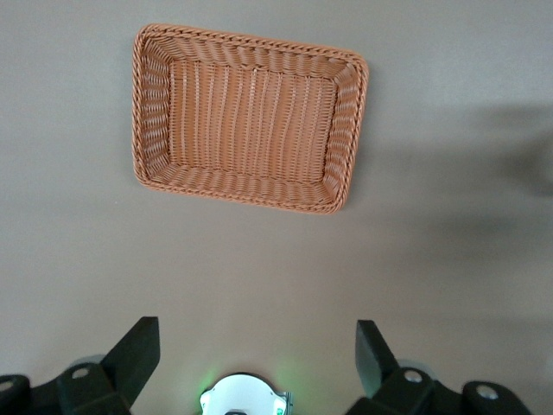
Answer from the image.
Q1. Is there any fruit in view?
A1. No, there isn't.

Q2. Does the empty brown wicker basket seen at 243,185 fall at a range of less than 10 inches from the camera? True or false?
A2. False

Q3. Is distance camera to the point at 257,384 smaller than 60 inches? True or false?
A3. True

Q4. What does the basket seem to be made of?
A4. Woven wicker or a similar material

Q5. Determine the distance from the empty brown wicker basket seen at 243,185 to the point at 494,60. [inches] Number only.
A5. 17.6

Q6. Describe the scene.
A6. An empty brown woven basket lies on a plain grey surface. Two black gripper fingers reach in from the bottom corners, with a rounded white object with green glowing spots between them. A soft shadow falls on the right side.

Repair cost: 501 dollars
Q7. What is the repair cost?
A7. 501 dollars

